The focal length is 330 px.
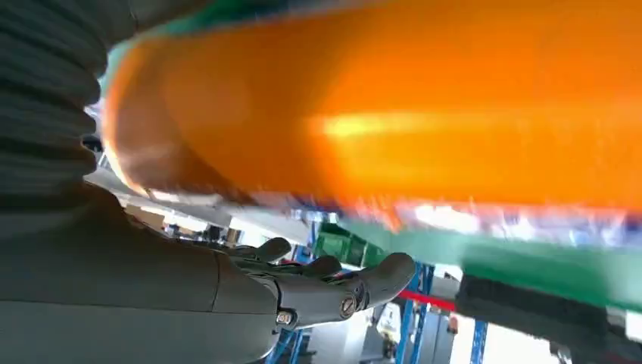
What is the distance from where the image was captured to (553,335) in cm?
60.6

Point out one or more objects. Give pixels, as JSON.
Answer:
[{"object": "bottle", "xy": [394, 114]}]

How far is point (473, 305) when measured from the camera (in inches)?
27.22

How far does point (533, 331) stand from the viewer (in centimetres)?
62.3
